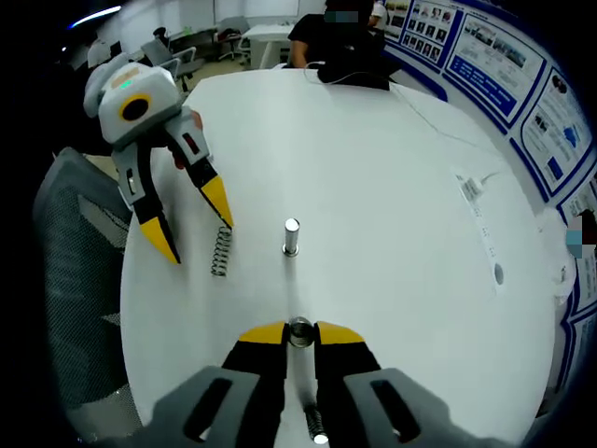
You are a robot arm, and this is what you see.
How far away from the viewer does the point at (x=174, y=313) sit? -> Approximately 16.5 centimeters
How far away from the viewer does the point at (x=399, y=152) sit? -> Approximately 30.5 centimeters
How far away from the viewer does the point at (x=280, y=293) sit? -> Approximately 18.8 centimeters
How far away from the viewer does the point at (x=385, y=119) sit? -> Approximately 35.7 centimeters
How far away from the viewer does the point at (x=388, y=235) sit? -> Approximately 22.7 centimeters
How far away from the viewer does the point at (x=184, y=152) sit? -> Approximately 14.4 centimeters
